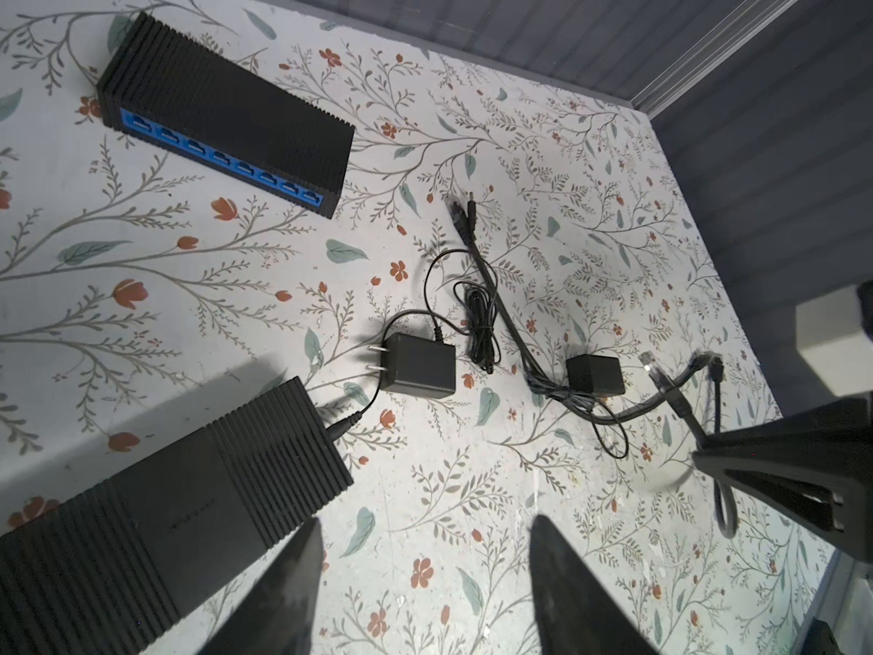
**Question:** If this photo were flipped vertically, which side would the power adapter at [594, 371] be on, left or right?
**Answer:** right

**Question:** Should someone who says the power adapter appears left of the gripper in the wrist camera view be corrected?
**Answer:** yes

